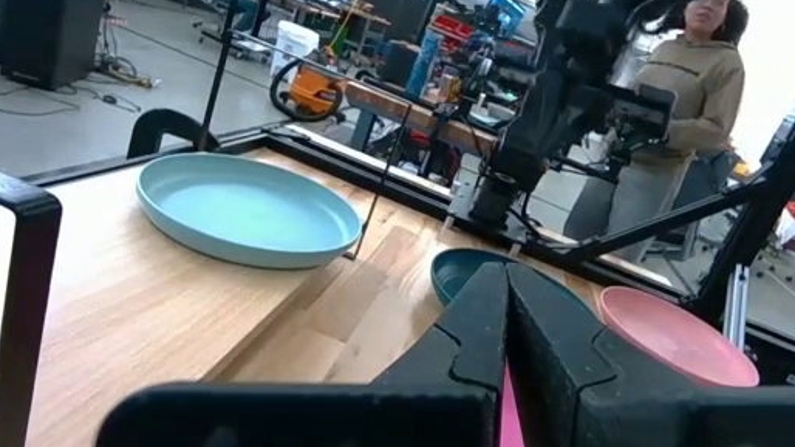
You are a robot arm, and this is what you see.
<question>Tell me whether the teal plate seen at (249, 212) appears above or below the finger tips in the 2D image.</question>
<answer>above</answer>
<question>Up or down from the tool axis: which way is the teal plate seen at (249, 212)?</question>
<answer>down</answer>
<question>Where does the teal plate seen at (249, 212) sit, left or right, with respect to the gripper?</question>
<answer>left</answer>
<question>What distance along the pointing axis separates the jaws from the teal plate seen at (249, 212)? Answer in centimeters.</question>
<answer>~32.8 cm</answer>
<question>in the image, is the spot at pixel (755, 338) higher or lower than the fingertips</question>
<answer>lower</answer>
